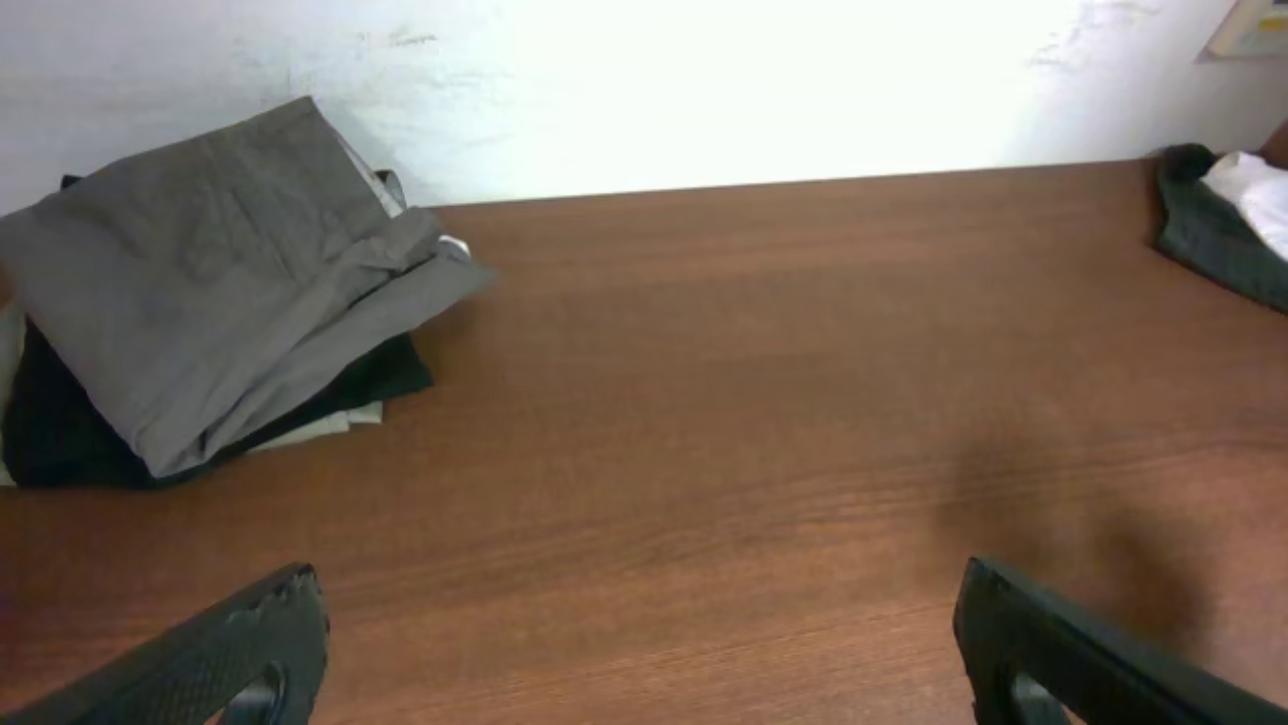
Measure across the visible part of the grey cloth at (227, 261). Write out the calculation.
Real size ≈ 25.1 cm
Edges: (67, 365), (362, 175)
Size in pixels = √((362 - 67)² + (365 - 175)²) = 351 px
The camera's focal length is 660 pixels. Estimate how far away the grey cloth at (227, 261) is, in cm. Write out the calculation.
Depth = focal length · real size / size in pixels = 660 · 25.1 / 351 = 47.2 cm
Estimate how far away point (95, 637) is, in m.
0.384
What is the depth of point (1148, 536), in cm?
48.4
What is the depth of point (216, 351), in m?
0.419
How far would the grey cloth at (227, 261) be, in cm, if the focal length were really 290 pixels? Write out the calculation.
Depth = focal length · real size / size in pixels = 290 · 25.1 / 351 = 20.7 cm
